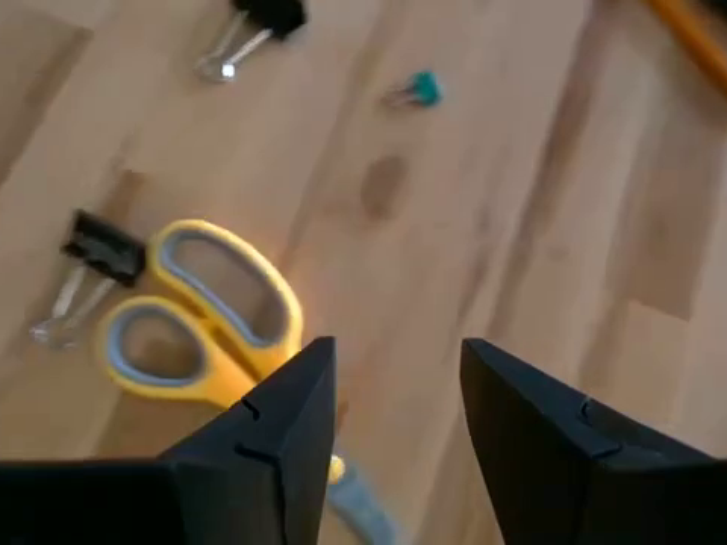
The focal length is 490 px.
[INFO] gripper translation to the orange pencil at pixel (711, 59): 6.7 in to the right, then 2.8 in up, then 7.0 in forward
